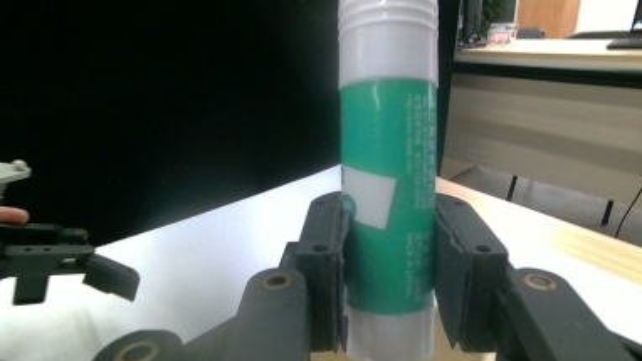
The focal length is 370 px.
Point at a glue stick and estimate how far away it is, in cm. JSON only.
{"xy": [387, 27], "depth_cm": 8.4}
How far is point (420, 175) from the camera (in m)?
0.090
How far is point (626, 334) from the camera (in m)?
0.272
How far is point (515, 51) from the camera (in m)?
1.374
